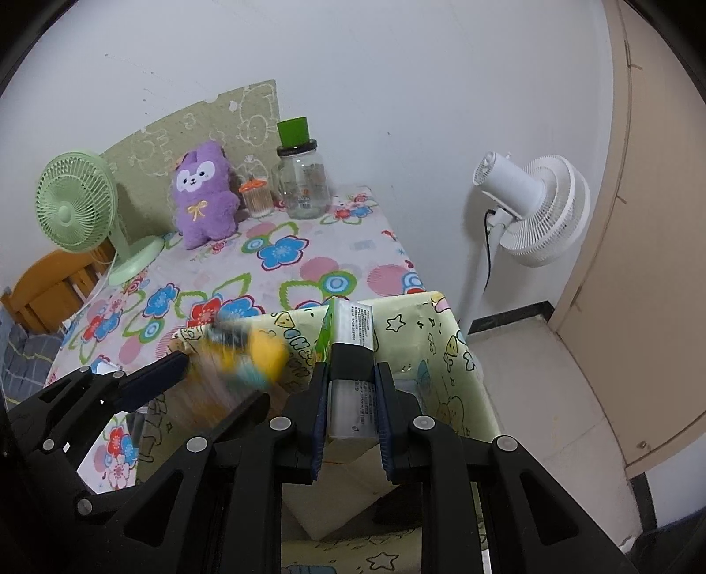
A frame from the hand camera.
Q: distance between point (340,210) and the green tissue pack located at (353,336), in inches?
16.4 in
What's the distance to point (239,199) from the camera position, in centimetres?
51.4 cm
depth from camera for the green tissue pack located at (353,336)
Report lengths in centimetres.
12.2 cm
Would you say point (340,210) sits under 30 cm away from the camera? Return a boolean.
false
